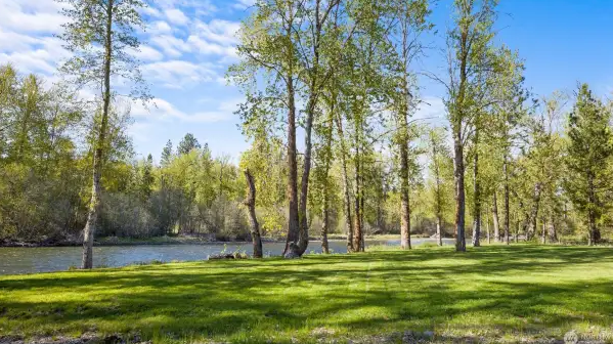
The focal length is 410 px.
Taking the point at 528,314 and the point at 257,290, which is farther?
the point at 257,290

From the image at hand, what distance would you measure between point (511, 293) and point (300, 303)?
500 centimetres

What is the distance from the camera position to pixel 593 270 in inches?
533

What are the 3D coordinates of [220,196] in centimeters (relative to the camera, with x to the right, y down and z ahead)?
(-1535, 429, 7280)

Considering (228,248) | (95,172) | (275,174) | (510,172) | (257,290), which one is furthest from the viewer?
(228,248)

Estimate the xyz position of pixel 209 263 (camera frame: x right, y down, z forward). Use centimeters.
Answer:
(-416, 392, 1745)

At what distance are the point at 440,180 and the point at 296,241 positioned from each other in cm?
2727

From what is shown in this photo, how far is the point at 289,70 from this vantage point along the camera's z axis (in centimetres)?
2009

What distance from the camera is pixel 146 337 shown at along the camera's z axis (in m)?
7.13

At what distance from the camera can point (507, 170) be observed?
3918 cm

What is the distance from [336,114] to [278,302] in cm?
1767

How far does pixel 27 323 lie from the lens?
8099 mm

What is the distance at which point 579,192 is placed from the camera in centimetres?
3785

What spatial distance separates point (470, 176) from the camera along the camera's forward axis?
36956mm

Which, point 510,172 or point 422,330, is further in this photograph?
point 510,172

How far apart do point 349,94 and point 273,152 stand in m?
5.17

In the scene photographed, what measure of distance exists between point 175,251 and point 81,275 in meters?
33.3

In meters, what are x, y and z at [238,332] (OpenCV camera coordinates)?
(-1.18, 2.79, 7.11)

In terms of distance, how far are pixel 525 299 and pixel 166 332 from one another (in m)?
7.52

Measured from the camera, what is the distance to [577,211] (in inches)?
1571

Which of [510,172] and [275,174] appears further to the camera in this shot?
[510,172]

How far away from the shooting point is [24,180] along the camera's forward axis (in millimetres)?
36189

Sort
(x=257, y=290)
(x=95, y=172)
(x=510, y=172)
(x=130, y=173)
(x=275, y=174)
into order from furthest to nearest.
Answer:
1. (x=130, y=173)
2. (x=510, y=172)
3. (x=275, y=174)
4. (x=95, y=172)
5. (x=257, y=290)
